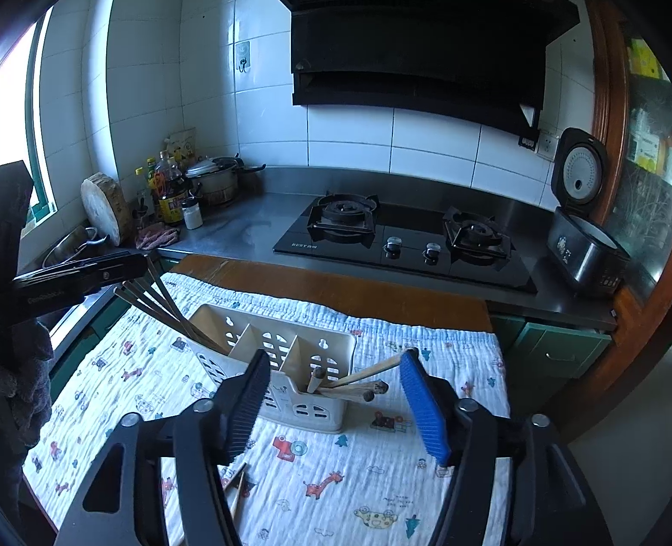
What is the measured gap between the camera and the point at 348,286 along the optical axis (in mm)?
561

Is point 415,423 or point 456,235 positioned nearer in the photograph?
point 415,423

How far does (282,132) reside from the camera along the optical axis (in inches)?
37.35

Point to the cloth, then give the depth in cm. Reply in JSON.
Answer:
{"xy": [355, 481], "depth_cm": 24.2}

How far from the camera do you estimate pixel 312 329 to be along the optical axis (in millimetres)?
272

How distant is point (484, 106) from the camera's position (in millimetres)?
660

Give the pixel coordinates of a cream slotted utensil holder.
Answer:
(275, 361)

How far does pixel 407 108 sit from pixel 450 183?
0.325m

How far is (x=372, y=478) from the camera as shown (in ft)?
0.807

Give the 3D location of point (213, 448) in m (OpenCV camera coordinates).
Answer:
(-0.036, 0.051, 0.059)

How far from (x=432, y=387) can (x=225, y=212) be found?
99.6 centimetres

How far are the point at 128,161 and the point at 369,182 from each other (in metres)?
0.986

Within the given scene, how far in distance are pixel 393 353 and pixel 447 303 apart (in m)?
0.190

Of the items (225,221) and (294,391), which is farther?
(225,221)

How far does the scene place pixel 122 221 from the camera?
672 mm

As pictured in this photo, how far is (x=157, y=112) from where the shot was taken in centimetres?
80.8

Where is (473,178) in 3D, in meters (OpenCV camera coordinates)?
(0.521, -0.366, 0.868)

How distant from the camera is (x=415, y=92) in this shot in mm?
708

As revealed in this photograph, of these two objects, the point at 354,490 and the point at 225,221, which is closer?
the point at 354,490
